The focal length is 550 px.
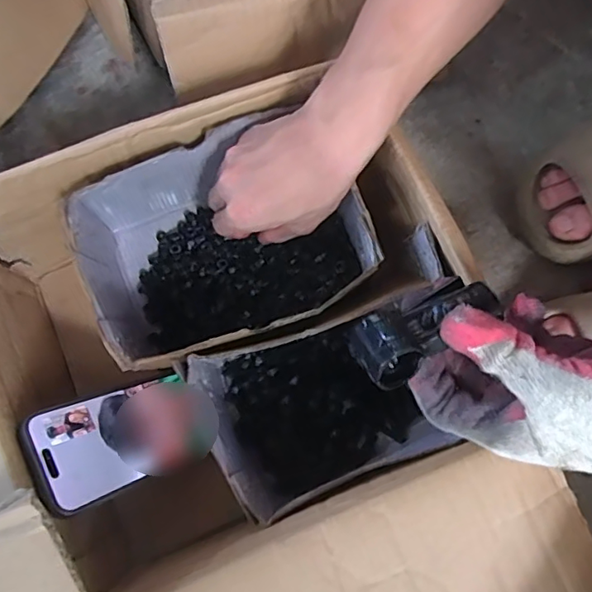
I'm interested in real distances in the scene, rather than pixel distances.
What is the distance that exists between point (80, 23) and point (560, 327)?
553mm

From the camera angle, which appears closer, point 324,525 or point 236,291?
point 324,525

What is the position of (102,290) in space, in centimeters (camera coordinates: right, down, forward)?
(-17.5, -0.5, 49.5)

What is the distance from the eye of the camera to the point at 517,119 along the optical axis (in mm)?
549

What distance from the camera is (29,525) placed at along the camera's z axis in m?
0.301

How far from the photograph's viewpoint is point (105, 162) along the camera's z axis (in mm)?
413

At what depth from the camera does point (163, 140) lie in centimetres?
41.5

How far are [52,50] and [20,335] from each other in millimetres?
314

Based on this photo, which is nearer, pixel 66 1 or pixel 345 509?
pixel 345 509

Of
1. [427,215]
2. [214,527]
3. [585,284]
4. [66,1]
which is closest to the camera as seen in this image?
[427,215]

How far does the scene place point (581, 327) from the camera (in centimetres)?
44.3

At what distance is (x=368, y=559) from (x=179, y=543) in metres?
0.193

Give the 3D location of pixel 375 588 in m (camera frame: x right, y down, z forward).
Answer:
(0.046, 0.169, 0.316)

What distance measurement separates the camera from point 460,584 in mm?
316

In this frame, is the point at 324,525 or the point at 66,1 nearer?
the point at 324,525

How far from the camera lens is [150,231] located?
495 mm

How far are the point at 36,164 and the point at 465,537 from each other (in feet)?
1.232

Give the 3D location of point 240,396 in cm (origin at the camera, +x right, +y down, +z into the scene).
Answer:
(-4.7, 8.4, 45.5)

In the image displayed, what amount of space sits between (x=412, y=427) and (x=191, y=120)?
29.5cm

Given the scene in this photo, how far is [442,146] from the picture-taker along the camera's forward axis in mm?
542

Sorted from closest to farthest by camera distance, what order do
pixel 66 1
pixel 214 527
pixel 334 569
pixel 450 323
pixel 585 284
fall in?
pixel 450 323
pixel 334 569
pixel 214 527
pixel 585 284
pixel 66 1

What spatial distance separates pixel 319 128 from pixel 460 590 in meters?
0.296

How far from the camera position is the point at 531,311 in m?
0.296
